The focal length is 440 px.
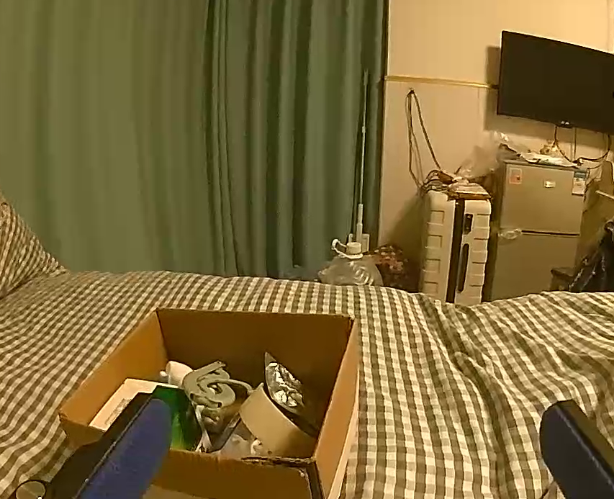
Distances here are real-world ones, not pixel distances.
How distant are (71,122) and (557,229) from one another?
194.9 cm

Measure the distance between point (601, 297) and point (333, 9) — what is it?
6.652 ft

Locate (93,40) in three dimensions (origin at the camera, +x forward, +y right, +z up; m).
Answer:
(1.256, -0.735, 0.701)

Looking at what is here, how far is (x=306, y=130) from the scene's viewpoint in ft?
7.419

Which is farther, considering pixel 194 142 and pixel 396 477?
pixel 194 142

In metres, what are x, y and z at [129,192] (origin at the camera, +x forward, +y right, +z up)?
(1.595, -0.681, 0.219)

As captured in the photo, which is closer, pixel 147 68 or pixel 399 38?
pixel 147 68

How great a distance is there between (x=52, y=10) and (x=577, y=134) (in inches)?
92.14

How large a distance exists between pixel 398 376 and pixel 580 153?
205.2 centimetres

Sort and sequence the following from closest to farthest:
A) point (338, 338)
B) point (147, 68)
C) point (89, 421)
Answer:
point (89, 421) < point (338, 338) < point (147, 68)

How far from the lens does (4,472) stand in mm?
330

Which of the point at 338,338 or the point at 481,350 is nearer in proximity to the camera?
the point at 338,338

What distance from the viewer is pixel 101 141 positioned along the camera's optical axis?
1.395 m

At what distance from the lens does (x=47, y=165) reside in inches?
44.75

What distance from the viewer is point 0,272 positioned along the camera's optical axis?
2.226 ft

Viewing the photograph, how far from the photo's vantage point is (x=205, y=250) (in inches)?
95.43

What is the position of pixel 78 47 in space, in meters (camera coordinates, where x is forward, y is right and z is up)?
(1.185, -0.749, 0.647)

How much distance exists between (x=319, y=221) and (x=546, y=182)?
3.892ft

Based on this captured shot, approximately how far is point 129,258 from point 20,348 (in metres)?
1.110

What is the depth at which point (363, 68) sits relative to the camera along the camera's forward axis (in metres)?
2.162

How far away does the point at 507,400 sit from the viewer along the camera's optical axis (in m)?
0.419

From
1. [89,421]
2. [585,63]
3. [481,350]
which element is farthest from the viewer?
[585,63]

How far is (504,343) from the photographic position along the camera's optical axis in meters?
0.540
